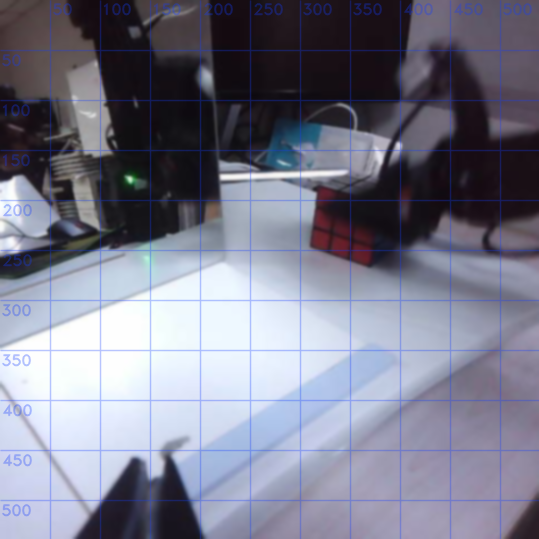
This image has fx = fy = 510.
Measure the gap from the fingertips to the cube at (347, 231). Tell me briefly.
Distance from the fingertips to the cube at (347, 231): 35.7 cm.

